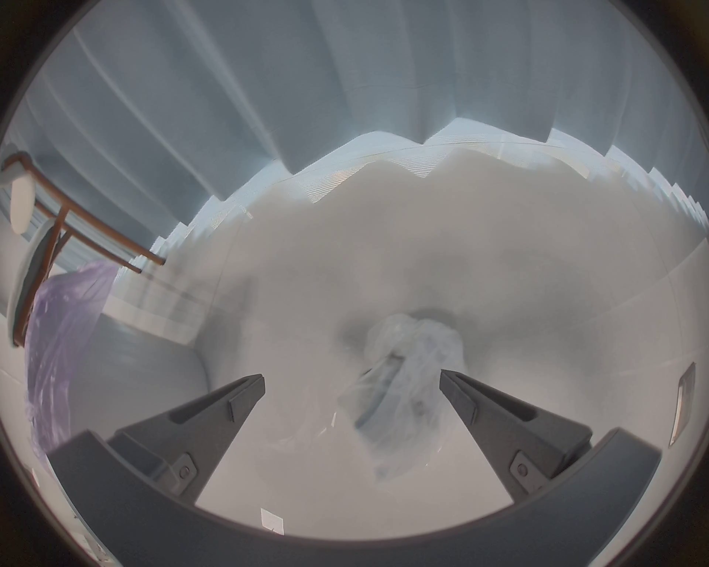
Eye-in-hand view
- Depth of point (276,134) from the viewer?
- 23.8 cm, roughly.
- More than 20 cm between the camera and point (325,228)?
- yes
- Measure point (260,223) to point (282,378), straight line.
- Around 26.4 cm.
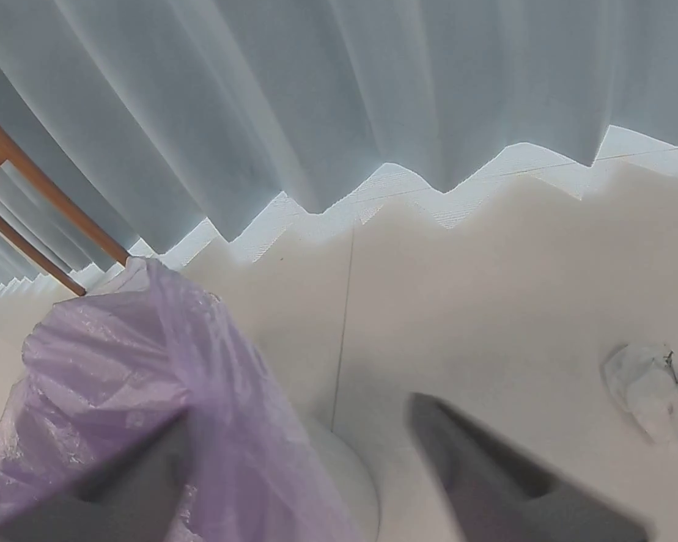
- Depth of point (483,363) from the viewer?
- 31.0 cm, roughly.
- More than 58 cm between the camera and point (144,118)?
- no
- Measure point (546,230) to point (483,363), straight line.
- Around 19.3 cm.
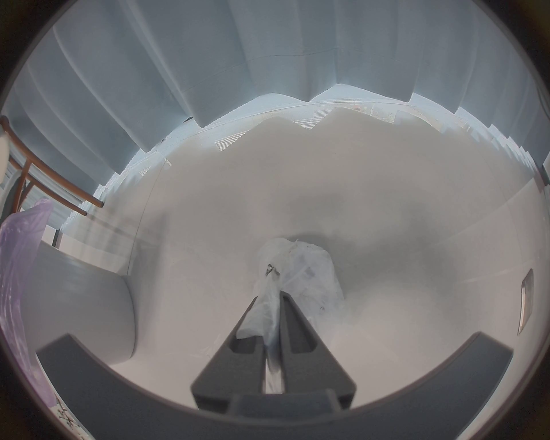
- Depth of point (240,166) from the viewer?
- 22.1 cm, roughly.
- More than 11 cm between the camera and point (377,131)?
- yes
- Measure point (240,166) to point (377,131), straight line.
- Around 22.6 cm.
